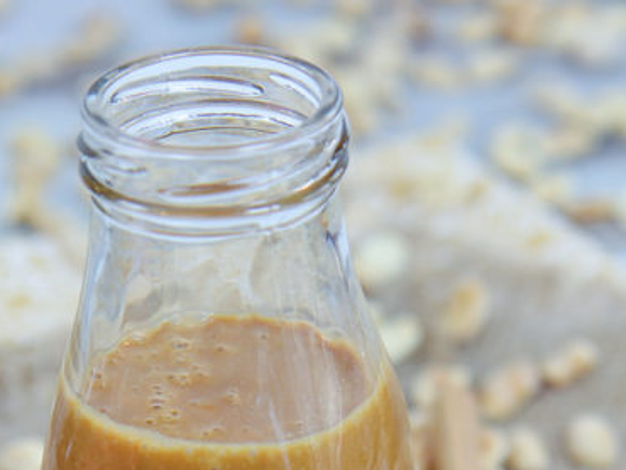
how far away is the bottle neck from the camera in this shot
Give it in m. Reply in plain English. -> About 0.374 metres from the camera.
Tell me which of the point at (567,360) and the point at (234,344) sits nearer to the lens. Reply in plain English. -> The point at (234,344), it seems.
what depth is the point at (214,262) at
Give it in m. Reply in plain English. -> Roughly 0.377 metres from the viewpoint.
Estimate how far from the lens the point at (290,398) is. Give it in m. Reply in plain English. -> Estimated at 0.374 metres.
